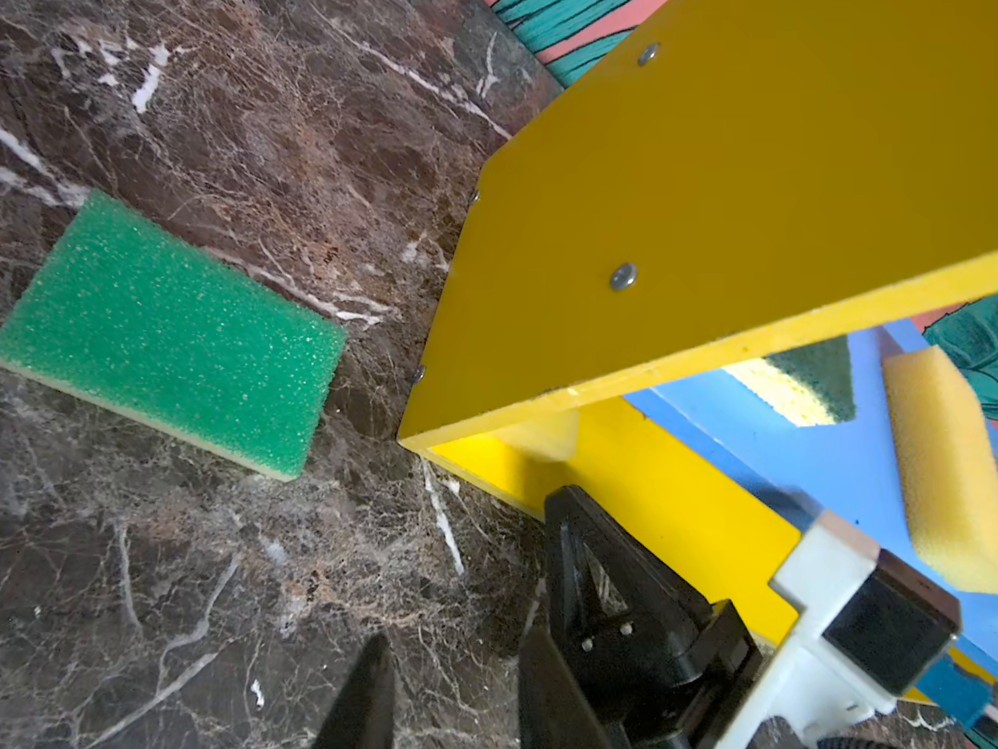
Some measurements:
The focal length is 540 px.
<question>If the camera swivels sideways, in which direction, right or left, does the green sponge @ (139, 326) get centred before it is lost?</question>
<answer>left</answer>
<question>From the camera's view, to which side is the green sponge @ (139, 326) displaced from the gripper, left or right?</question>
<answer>left</answer>
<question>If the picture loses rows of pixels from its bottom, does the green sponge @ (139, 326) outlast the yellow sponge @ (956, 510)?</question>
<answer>yes</answer>
